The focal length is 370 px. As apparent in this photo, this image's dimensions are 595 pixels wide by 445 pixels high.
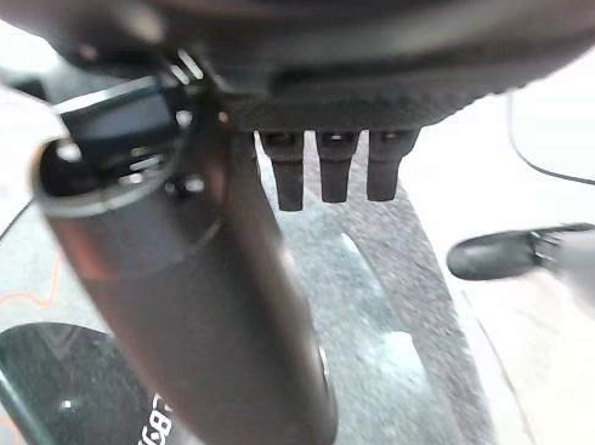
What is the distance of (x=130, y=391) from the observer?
23.6 cm

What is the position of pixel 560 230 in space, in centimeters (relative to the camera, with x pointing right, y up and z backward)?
(36.7, -1.2, -50.6)

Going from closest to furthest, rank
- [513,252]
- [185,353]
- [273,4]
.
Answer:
[273,4], [185,353], [513,252]

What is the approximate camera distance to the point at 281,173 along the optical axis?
14.8 centimetres

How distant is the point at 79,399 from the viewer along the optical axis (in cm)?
24.9

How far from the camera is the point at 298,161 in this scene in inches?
5.65

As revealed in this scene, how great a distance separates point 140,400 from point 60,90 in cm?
23.6

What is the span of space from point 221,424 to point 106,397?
0.698 feet

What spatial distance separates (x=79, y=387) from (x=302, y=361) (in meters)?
0.250

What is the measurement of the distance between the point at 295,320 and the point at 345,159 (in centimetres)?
8.2

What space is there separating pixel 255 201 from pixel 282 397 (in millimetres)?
41

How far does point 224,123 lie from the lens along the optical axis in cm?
5.8

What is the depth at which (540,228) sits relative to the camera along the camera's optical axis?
530 mm

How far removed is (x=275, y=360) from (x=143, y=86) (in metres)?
0.052

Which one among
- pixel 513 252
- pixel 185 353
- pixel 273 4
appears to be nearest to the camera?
pixel 273 4

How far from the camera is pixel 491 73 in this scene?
0.169 feet

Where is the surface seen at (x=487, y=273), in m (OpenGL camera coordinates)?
(0.293, -0.078, -0.558)

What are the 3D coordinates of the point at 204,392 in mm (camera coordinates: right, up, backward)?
(-17, -32, -67)

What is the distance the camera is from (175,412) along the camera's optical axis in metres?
0.070

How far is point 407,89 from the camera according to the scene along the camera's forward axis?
55 mm

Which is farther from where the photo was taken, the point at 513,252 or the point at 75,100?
the point at 513,252

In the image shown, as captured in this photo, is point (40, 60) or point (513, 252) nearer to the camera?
point (40, 60)

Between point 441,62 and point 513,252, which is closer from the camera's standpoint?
point 441,62
